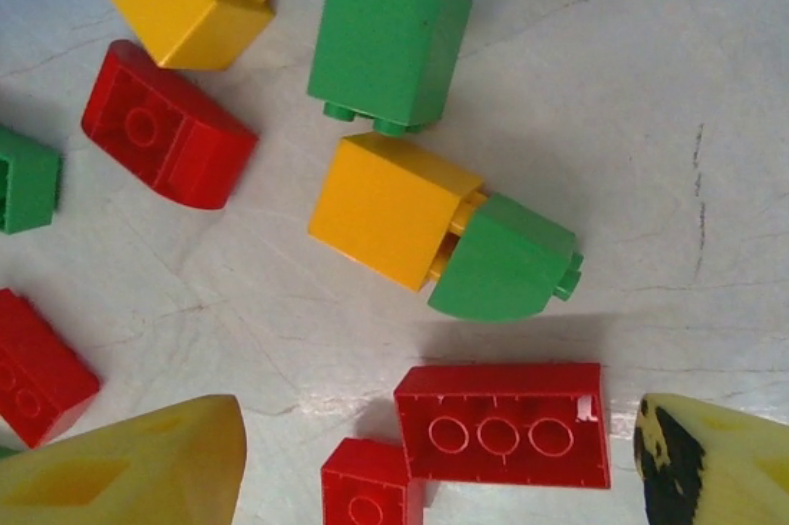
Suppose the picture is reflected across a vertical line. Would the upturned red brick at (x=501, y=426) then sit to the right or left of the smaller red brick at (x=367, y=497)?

left

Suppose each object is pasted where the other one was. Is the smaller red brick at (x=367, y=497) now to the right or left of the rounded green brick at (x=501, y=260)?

right

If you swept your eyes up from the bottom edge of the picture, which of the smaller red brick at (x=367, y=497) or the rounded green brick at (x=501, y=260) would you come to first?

the smaller red brick

